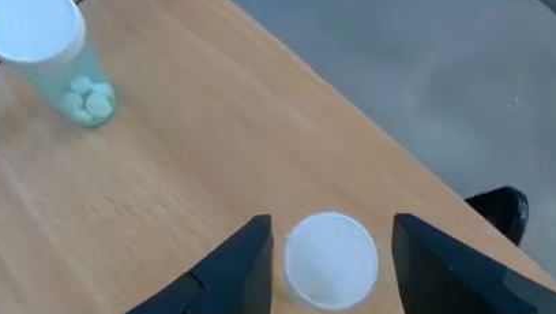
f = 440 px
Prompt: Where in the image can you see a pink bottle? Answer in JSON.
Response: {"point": null}

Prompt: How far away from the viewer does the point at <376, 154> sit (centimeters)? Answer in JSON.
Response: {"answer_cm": 19.5}

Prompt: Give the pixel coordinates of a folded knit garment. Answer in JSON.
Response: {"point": null}

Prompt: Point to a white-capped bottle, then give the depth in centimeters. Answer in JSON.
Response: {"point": [330, 260], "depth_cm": 12.0}

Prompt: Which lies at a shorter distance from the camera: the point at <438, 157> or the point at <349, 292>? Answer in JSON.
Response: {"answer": "point at <349, 292>"}

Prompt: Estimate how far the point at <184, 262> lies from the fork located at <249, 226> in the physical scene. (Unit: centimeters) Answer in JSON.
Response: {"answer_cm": null}

